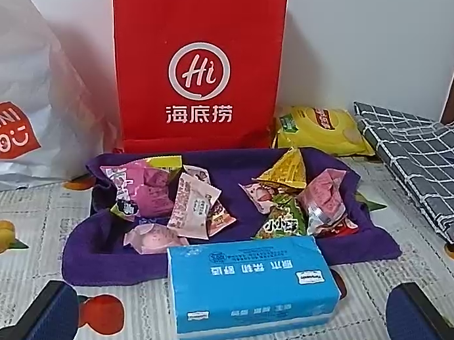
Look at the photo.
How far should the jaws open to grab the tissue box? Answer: 9.2 cm
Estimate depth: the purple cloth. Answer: 40.1 cm
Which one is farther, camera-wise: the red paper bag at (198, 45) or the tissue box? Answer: the red paper bag
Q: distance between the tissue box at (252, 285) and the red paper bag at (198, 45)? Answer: 32.2 cm
